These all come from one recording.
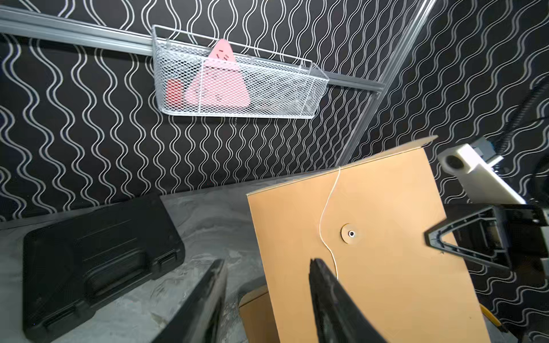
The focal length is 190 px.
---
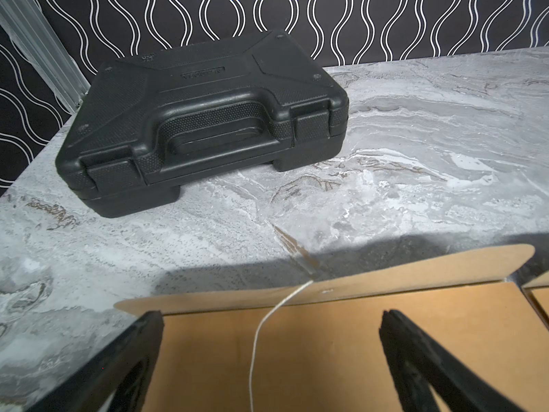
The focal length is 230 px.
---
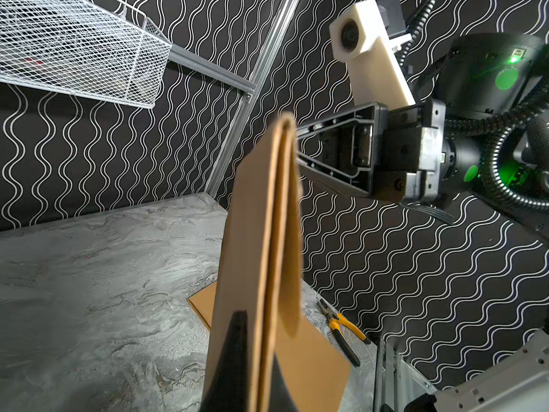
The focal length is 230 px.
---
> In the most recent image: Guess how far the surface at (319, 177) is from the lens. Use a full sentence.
The estimated depth of the surface at (319, 177) from the camera is 186 millimeters.
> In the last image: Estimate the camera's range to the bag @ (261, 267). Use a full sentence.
In camera coordinates, the bag @ (261, 267) has a depth of 80 millimeters.
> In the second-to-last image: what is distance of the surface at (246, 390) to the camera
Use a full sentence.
The picture puts the surface at (246, 390) at a depth of 126 millimeters.
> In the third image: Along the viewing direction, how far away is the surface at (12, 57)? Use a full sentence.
From where the picture was taken, the surface at (12, 57) is about 212 millimeters away.
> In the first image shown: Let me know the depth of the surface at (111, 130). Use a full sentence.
The surface at (111, 130) lies at roughly 450 millimeters from the camera.
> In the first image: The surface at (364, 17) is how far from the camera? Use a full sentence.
Judging by eye, the surface at (364, 17) is 612 millimeters from the camera.
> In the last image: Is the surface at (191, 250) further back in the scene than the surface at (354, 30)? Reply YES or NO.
YES.
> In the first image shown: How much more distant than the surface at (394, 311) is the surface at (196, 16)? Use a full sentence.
Compared with the surface at (394, 311), the surface at (196, 16) is farther from the lens by 176 millimeters.
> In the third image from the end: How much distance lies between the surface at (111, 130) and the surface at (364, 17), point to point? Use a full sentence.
The estimated distance from the surface at (364, 17) to the surface at (111, 130) is 783 millimeters.
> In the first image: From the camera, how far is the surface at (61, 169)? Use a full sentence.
Relative to the camera, the surface at (61, 169) sits at a depth of 445 millimeters.
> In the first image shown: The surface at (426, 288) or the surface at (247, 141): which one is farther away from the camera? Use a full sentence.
Of the pair the surface at (426, 288) and the surface at (247, 141), the one farther out is the surface at (247, 141).
